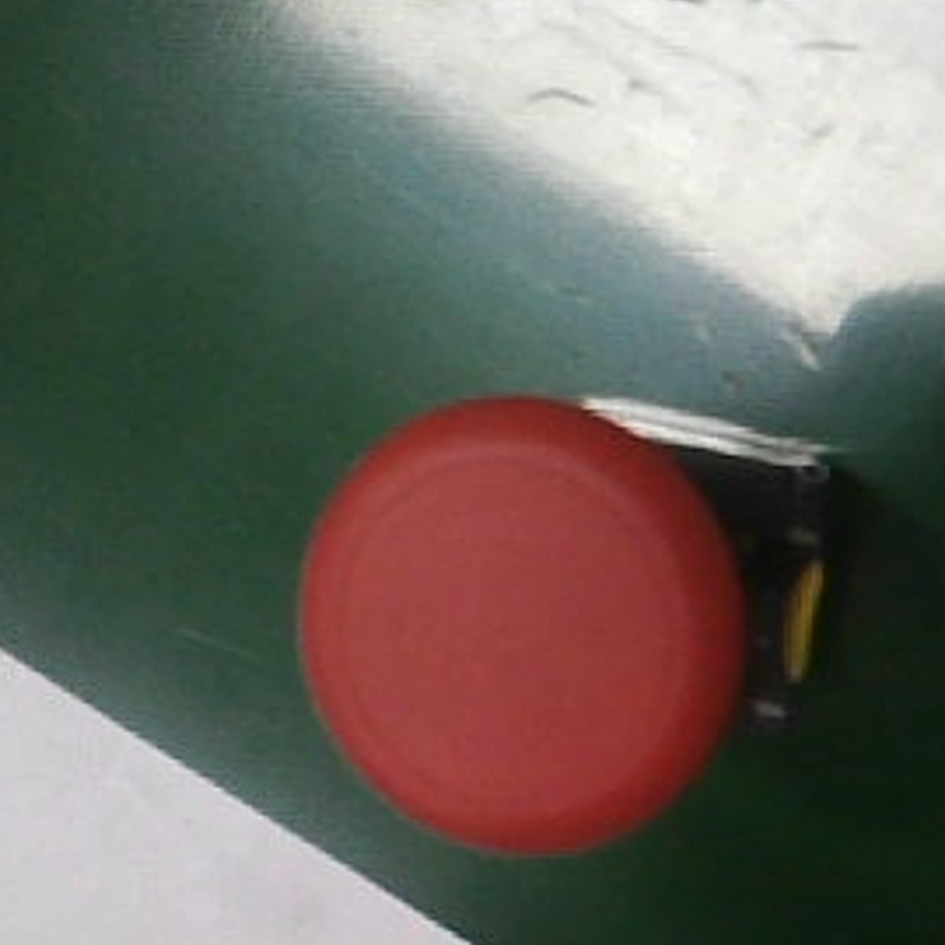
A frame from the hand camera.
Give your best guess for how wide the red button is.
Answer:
36mm
